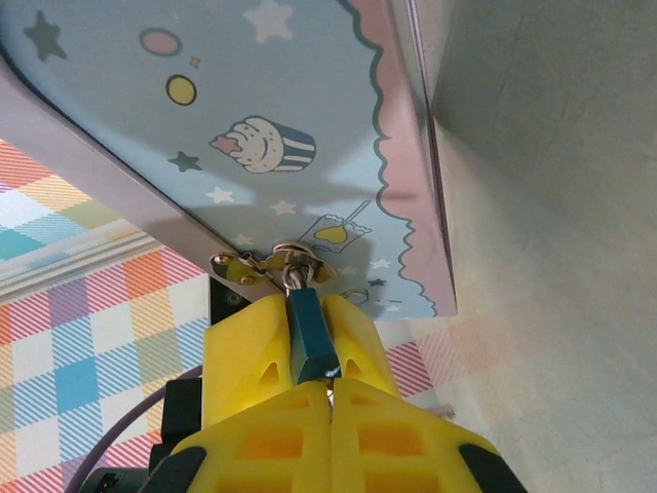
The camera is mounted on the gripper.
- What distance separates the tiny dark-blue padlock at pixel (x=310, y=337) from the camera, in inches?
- 3.7 inches or so.
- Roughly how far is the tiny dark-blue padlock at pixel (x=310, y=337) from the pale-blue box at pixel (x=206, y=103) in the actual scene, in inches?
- Roughly 2.1 inches in a straight line.
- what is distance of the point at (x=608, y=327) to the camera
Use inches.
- Somewhere near 5.5 inches.
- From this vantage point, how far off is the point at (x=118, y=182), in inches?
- Approximately 3.5 inches.
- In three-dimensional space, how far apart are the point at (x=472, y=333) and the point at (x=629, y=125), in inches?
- Somewhere around 9.2 inches.
